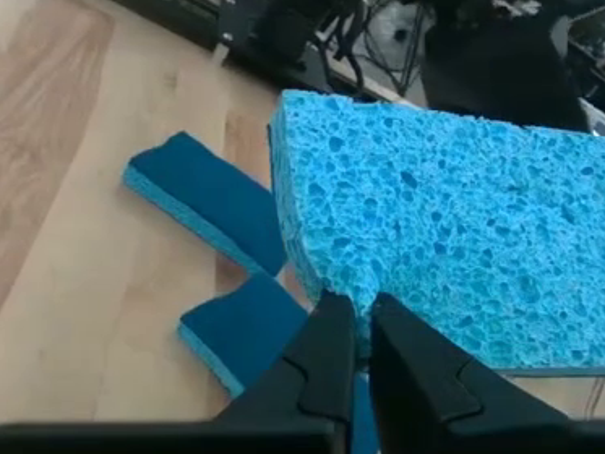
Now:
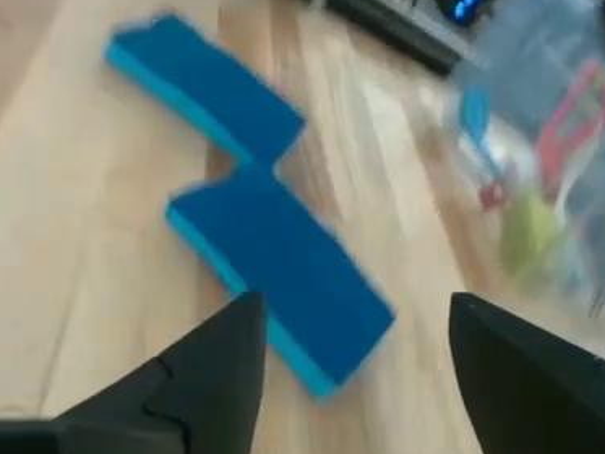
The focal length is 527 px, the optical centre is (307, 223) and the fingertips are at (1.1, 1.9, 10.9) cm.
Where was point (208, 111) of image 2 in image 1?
[217, 226]
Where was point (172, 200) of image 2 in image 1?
[183, 315]
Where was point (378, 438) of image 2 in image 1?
out of view
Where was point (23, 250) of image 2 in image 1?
[49, 376]
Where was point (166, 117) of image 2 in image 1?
[179, 234]
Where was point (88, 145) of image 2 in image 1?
[108, 268]
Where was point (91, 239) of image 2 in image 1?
[110, 361]
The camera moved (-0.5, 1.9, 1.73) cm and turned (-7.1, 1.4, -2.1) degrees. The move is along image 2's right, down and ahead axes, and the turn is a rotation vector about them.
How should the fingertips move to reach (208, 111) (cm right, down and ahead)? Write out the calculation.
In image 1: (217, 226)
Lens distortion: small
Without the rotation = (217, 226) rotated by (7.1, -1.4, 2.1) degrees = (204, 157)
Disparity in y = 157 − 111 = 46 px
Pixels from centre = 157 − 223 = -66 px
Depth = (focal length × move down − pixels from centre × move ahead) / disparity = (527 × 1.9 − (-66) × 1.73) / 46 = (1001.3 − (-114.18)) / 46 = 1115.48 / 46 = 24.2 cm
Right of the camera = (x − centre x) × depth / focal length = (208 − 307) × 24.2 / 527 = -4.5 cm
Down from the camera = (y − centre y) × depth / focal length = (111 − 223) × 24.2 / 527 = -5.1 cm
Offset = (right, down, depth) − fingertips = (-4.5, -5.1, 24.2) − (1.1, 1.9, 10.9) = (-5.6, -7.0, 13.3) cm
Between the fingers? no
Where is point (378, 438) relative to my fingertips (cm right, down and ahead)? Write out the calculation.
In image 1: out of view, so can't triangulate
Estimated depth ≈ 21.0 cm
Right of the camera = (x − centre x) × depth / focal length = (378 − 307) × 21.0 / 527 = 2.8 cm
Down from the camera = (y − centre y) × depth / focal length = (438 − 223) × 21.0 / 527 = 8.6 cm
Offset = (right, down, depth) − fingertips = (2.8, 8.6, 21.0) − (1.1, 1.9, 10.9) = (1.7, 6.7, 10.1) cm
Between the fingers? no
